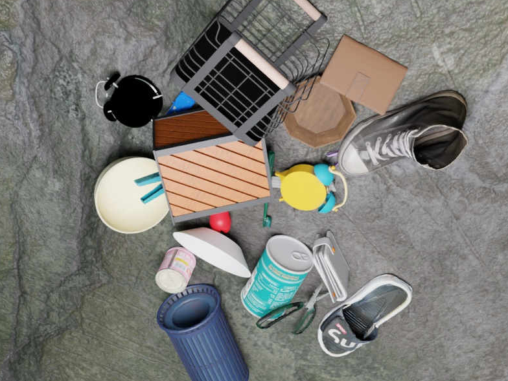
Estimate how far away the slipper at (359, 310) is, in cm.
124.5
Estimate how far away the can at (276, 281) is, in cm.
118.9
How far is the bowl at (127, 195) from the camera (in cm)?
112.6
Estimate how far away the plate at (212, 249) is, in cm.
118.0
